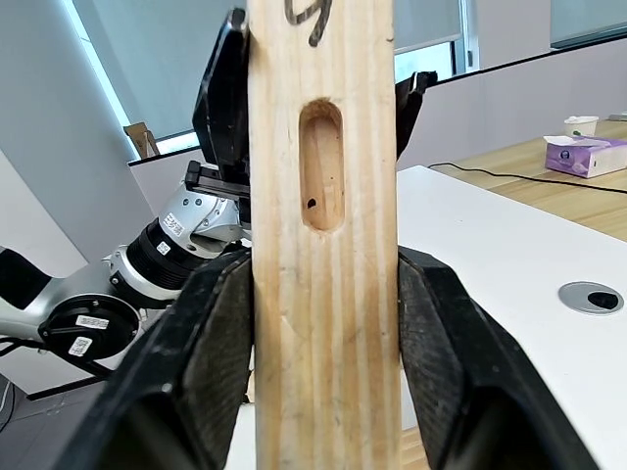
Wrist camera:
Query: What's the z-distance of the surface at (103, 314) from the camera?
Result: 25 centimeters.
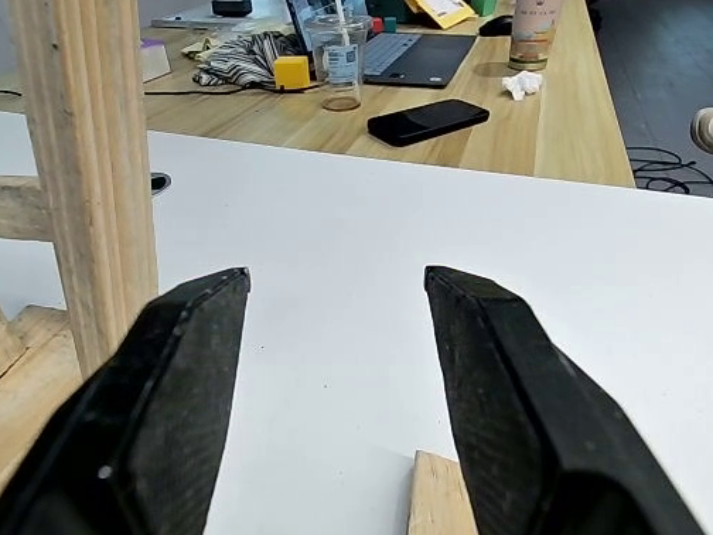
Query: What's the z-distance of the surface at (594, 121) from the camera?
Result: 59 centimeters.
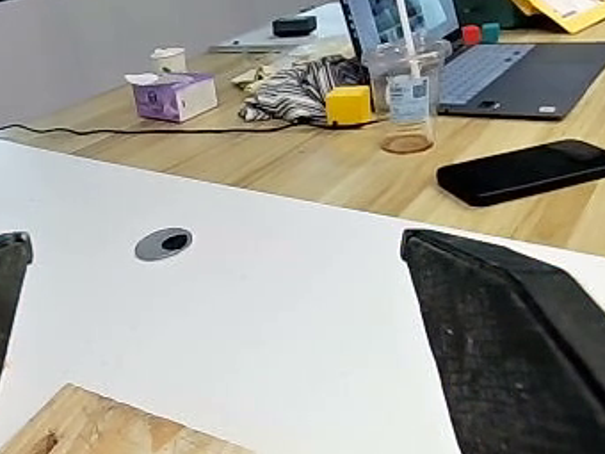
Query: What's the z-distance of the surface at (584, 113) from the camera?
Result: 72 centimeters.
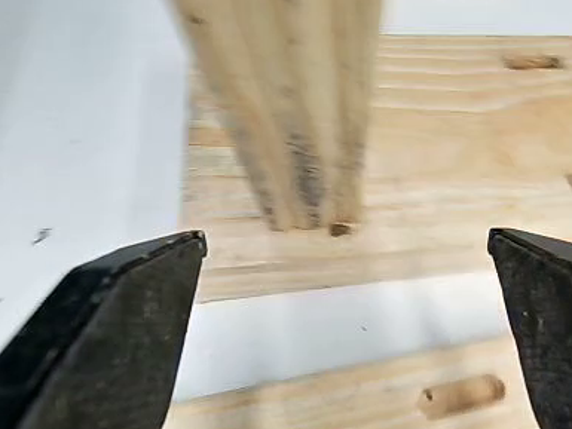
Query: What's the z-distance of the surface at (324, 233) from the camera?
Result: 18 centimeters.
